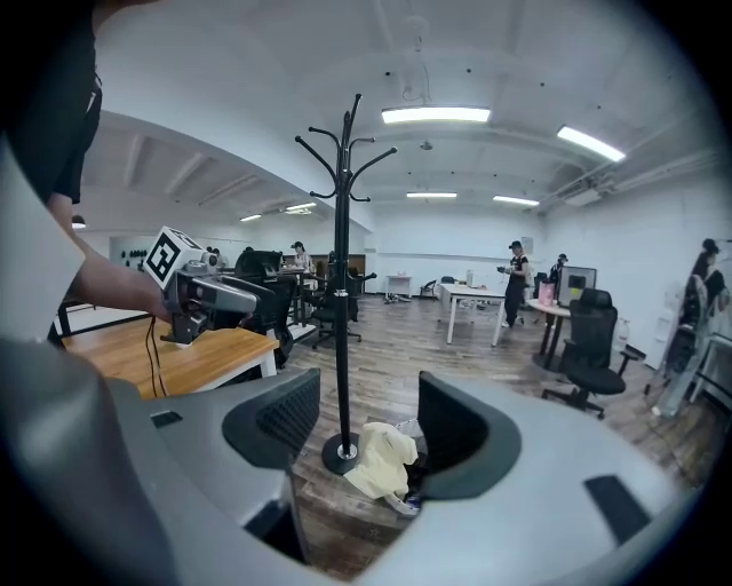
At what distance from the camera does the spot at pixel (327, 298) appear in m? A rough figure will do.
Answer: It's about 2.6 m away.
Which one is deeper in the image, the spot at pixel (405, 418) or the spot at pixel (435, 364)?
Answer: It's the spot at pixel (435, 364).
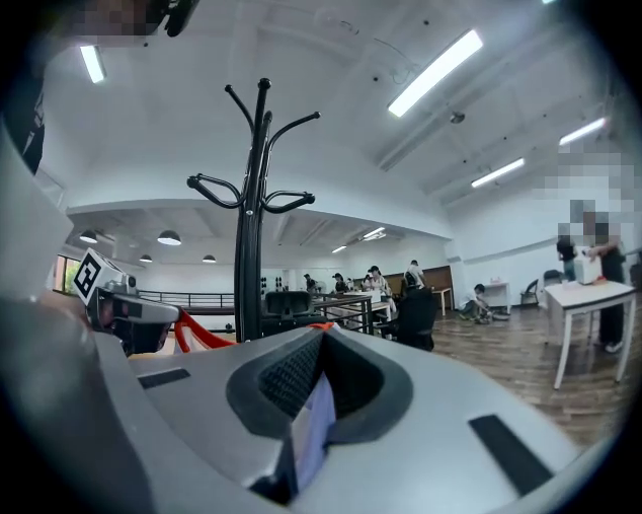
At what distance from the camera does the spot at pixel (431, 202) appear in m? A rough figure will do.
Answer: It's about 3.4 m away.
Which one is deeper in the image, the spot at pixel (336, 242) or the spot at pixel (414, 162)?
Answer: It's the spot at pixel (336, 242).
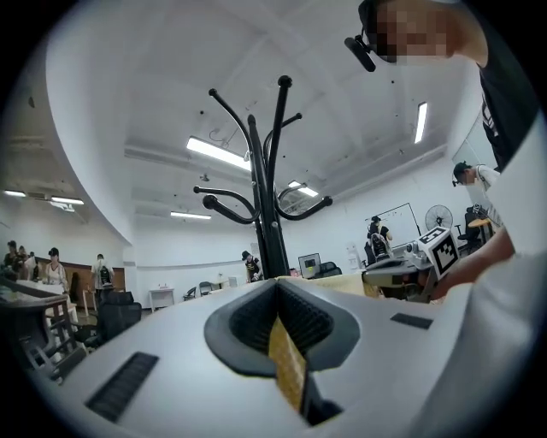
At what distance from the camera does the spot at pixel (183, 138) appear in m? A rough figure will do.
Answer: It's about 1.9 m away.
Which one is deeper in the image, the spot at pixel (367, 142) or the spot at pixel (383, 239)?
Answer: It's the spot at pixel (367, 142).
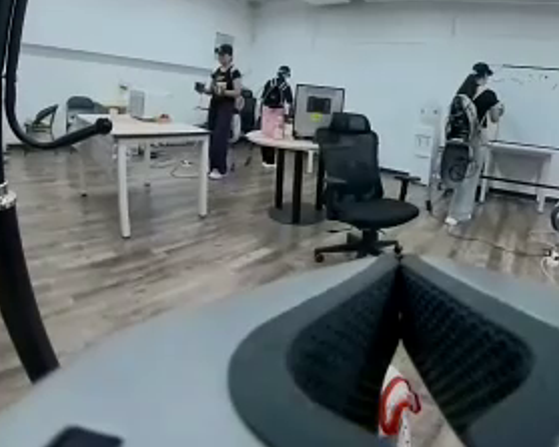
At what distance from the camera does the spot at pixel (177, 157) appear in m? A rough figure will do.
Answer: It's about 4.8 m away.
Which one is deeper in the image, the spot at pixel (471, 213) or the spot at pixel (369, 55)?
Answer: It's the spot at pixel (369, 55).
